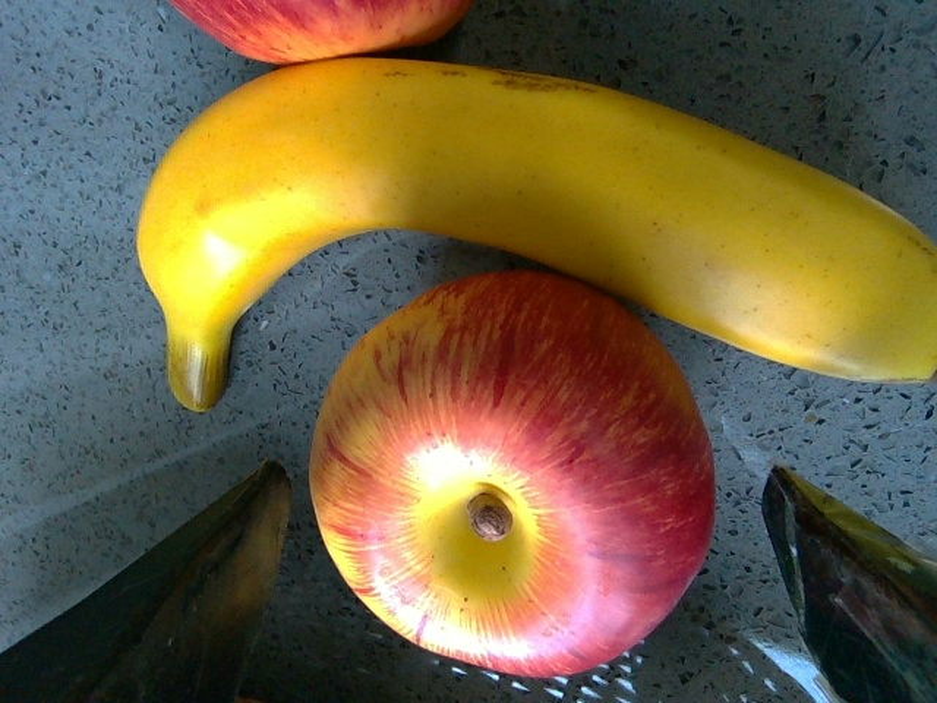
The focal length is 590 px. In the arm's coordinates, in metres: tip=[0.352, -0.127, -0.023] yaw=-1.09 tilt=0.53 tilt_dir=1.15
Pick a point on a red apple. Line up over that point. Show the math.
Red apple: pixel (513, 479)
Going straight down, the gripper lands at: (519, 483)
Gap right in the picture ≈ 0.001 m
Gap up in the picture ≈ 0.005 m
Picture right, in the arm's axes = (cos(yaw), sin(yaw)) = (cos(-1.09), sin(-1.09)) = (0.462, -0.887)
Picture up, in the arm's axes = (-sin(yaw), cos(yaw)) = (0.887, 0.462)
Move = gap right · picture right + gap up · picture up = 0.001 · (0.462, -0.887) + 0.005 · (0.887, 0.462) = (0.005, 0.001) m
Target = tip + move = (0.352, -0.127) + (0.005, 0.001) = (0.357, -0.126) m
Length of the move = √(0.005² + 0.001²) = 0.005 m
Lined up to begin with (within 0.02 m)? 0.005 < 0.02, so yes
